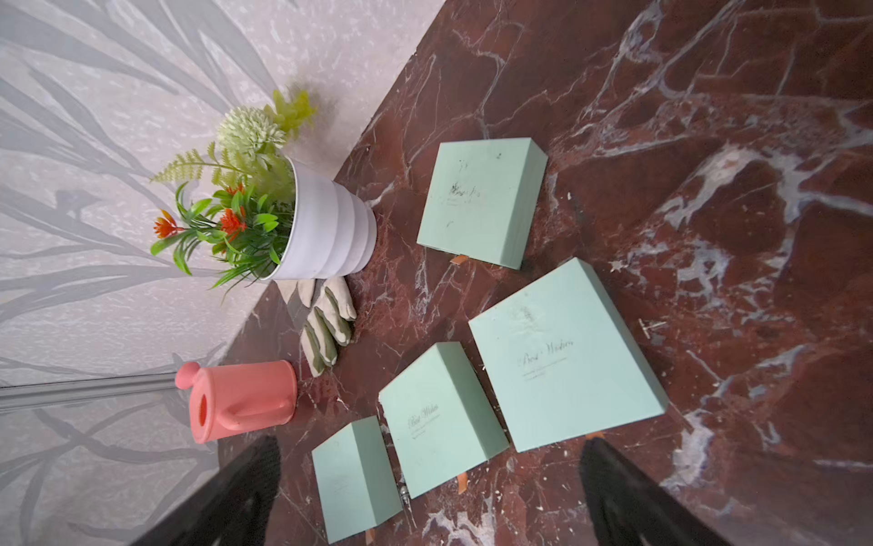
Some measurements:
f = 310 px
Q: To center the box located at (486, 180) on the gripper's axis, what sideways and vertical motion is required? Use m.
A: Right 0.046 m and up 0.040 m
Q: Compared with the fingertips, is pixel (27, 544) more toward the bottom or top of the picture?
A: Bottom
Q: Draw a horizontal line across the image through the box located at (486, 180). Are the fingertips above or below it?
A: Below
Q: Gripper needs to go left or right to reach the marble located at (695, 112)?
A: Right
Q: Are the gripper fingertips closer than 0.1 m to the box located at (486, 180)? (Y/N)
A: N
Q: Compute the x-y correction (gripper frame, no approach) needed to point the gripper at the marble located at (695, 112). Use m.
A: Right 0.169 m and up 0.087 m
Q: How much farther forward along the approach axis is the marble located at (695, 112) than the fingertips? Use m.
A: 0.155 m
